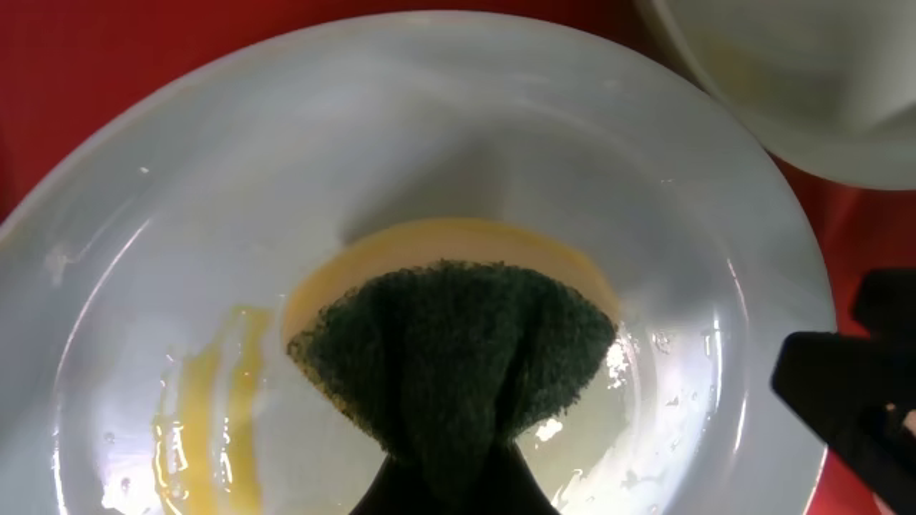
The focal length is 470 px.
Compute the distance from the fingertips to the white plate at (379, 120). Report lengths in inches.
2.5 inches
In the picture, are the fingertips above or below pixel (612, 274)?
below
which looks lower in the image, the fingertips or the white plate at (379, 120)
the fingertips
